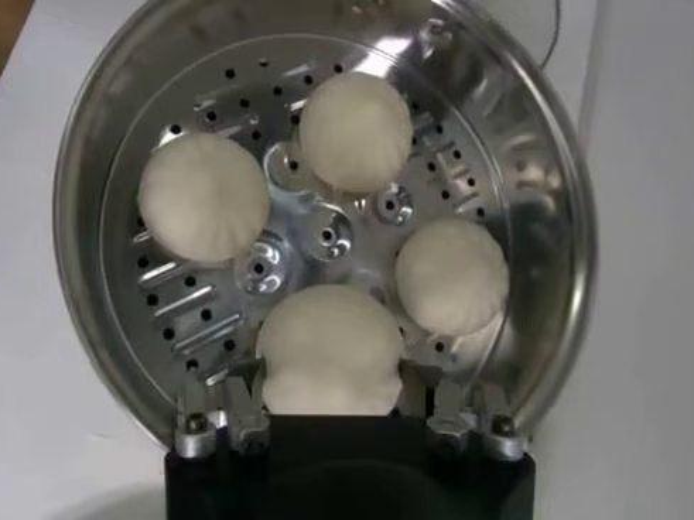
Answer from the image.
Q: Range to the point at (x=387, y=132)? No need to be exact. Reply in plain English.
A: The point at (x=387, y=132) lies at roughly 12 in from the camera.
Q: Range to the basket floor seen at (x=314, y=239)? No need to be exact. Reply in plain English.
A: The basket floor seen at (x=314, y=239) lies at roughly 12 in from the camera.
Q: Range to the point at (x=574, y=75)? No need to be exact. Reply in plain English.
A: The point at (x=574, y=75) lies at roughly 24 in from the camera.
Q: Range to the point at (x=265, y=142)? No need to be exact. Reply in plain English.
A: The point at (x=265, y=142) lies at roughly 12 in from the camera.
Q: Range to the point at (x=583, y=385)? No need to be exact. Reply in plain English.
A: The point at (x=583, y=385) lies at roughly 21 in from the camera.
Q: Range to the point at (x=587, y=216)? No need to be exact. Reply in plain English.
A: The point at (x=587, y=216) lies at roughly 12 in from the camera.
